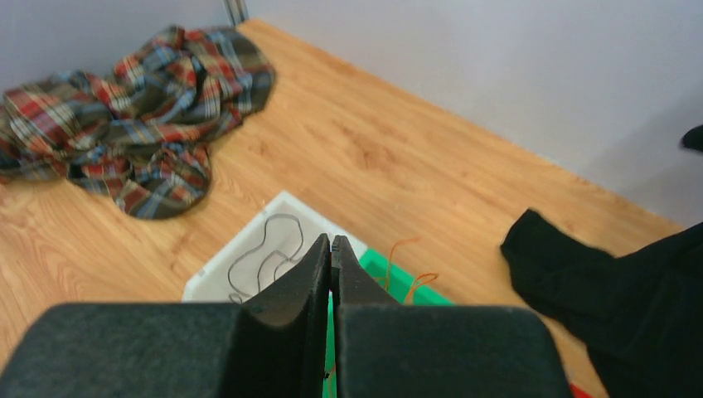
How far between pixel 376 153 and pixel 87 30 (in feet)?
1.653

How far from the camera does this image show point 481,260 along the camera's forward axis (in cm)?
43.5

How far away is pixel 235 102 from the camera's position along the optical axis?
56.8cm

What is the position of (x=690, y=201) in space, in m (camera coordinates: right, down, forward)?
(0.415, 0.006, 0.428)

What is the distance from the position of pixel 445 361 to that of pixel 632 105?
0.499 m

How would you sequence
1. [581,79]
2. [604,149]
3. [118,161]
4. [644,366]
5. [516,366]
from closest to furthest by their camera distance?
[516,366] < [644,366] < [581,79] < [604,149] < [118,161]

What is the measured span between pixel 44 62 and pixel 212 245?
407mm

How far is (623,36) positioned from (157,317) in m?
0.480

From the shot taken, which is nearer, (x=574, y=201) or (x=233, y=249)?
(x=233, y=249)

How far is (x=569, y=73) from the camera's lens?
42.0 cm

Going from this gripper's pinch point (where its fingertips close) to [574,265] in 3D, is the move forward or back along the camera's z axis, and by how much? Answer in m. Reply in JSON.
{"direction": "forward", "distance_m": 0.213}

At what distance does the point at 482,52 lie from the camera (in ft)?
1.557

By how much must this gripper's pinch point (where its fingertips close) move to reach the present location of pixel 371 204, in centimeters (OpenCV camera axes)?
(3.8, -1.0, 33.7)

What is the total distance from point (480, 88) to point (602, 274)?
0.963ft

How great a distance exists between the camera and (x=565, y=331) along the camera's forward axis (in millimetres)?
383

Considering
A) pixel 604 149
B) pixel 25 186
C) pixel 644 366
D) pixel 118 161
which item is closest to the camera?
pixel 644 366

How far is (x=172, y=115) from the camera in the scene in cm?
50.4

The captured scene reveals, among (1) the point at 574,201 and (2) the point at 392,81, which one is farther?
(2) the point at 392,81

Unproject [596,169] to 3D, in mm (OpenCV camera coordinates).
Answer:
(337, -37, 479)

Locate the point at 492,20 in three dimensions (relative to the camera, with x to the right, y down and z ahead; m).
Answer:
(0.178, -0.219, 0.437)

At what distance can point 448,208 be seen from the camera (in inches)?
18.85

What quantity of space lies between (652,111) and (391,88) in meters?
0.356

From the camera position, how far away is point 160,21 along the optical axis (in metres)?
0.644

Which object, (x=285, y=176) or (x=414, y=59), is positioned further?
(x=414, y=59)

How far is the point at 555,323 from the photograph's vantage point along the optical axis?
38.8cm

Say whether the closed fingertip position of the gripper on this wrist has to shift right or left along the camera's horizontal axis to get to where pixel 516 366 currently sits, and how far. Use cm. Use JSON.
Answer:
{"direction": "right", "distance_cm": 2.0}

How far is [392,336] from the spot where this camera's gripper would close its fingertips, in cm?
11.8
